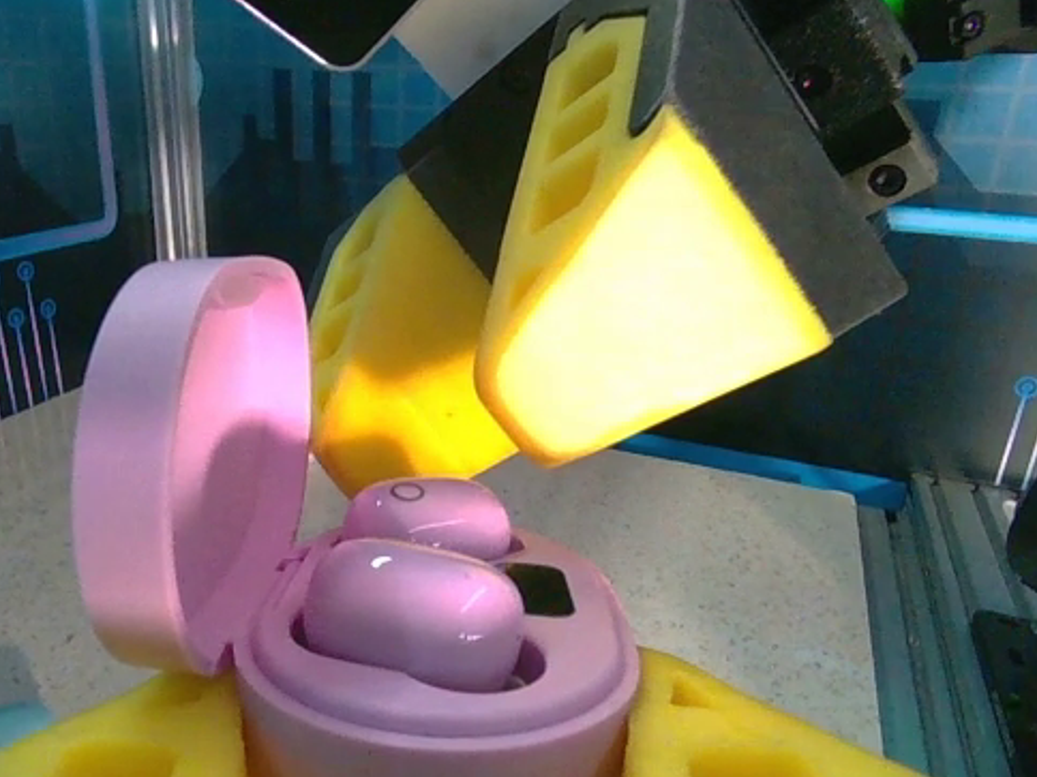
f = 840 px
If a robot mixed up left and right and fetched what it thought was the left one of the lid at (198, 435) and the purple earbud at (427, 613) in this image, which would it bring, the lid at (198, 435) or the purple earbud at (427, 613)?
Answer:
The purple earbud.
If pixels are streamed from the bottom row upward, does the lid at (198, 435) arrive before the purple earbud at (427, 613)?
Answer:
No.
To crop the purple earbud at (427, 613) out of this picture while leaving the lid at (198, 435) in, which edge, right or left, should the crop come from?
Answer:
Right.
